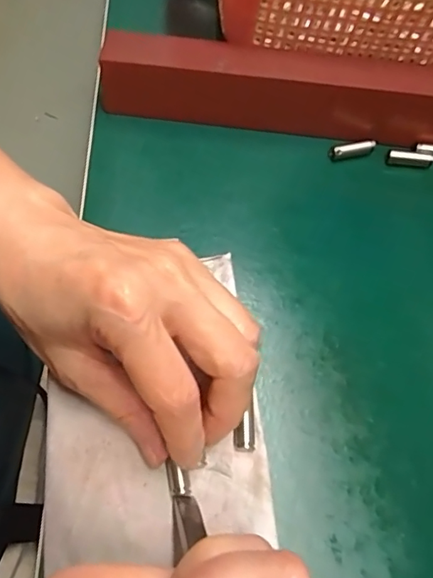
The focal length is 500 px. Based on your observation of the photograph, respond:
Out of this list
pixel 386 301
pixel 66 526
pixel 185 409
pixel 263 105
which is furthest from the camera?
pixel 386 301

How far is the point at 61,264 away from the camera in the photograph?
17.4 centimetres

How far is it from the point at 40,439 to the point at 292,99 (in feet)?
0.945

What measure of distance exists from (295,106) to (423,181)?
9.0 cm

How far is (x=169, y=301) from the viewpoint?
0.556 ft

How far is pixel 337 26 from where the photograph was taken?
28.6cm

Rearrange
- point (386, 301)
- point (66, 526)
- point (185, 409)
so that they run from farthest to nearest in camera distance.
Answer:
1. point (386, 301)
2. point (66, 526)
3. point (185, 409)

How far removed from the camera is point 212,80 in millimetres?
269

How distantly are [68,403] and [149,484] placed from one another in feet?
0.152

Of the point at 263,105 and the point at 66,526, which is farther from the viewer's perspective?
the point at 263,105

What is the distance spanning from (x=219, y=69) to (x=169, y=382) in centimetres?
18.1

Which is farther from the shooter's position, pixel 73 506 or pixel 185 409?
pixel 73 506

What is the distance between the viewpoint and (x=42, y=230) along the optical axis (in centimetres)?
18.9

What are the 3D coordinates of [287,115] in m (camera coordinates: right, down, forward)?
(0.039, -0.100, 0.289)

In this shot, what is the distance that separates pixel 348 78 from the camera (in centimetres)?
26.7

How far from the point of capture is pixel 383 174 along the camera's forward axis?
304mm

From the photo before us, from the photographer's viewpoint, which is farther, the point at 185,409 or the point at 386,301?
the point at 386,301

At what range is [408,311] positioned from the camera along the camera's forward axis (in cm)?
64.5

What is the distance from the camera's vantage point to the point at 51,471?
191 millimetres

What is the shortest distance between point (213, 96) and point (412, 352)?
482 mm

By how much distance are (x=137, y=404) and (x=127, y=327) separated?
44mm

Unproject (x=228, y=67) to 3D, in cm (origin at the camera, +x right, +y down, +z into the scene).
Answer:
(0.5, -11.8, 26.6)

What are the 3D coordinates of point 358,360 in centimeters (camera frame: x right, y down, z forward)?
(18.4, 9.4, 68.1)
